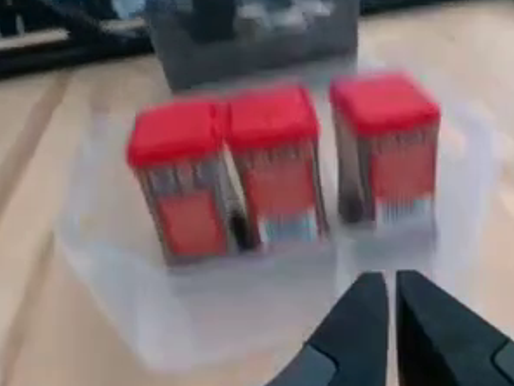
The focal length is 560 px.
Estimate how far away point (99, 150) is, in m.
0.47
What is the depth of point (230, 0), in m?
0.49
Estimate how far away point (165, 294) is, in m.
0.31
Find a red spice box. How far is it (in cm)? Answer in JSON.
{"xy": [386, 113], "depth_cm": 27.6}
